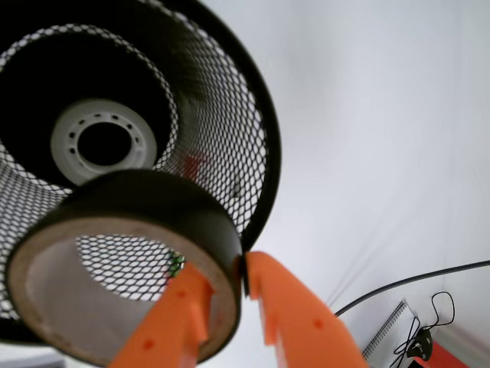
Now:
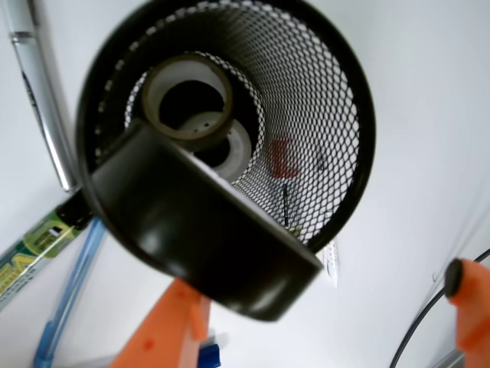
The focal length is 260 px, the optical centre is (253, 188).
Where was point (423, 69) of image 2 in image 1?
[344, 124]
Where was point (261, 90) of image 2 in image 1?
[179, 94]
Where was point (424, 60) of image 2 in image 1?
[346, 116]
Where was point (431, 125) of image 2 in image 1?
[340, 175]
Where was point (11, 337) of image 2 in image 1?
out of view
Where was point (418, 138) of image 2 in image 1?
[327, 184]
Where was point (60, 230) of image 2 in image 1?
out of view
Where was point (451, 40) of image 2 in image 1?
[372, 105]
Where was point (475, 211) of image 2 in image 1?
[360, 257]
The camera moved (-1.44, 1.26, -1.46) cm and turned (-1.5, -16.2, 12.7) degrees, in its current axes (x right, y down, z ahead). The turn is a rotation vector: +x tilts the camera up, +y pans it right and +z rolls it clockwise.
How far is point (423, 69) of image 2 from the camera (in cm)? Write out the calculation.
In image 1: (344, 124)
Lens distortion: small
Corrected for the turn = (344, 124) rotated by (1.5, 16.2, -12.7) degrees = (418, 76)
Parallax in y = 76 - 69 = 7 px, too small to triangulate
Depth: about 23.4 cm
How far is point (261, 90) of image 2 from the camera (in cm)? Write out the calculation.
In image 1: (179, 94)
Lens distortion: small
Corrected for the turn = (179, 94) rotated by (1.5, 16.2, -12.7) degrees = (235, 101)
Parallax in x = 235 - 261 = -26 px
Pixels from centre = 235 - 253 = -18 px
Depth = (focal length * move right - pixels from centre * move ahead) / parallax = (260 * (-1.44) - (-18) * (-1.46)) / (-26) = (-374.4 - 26.28) / (-26) = -400.68 / (-26) = 15.4 cm
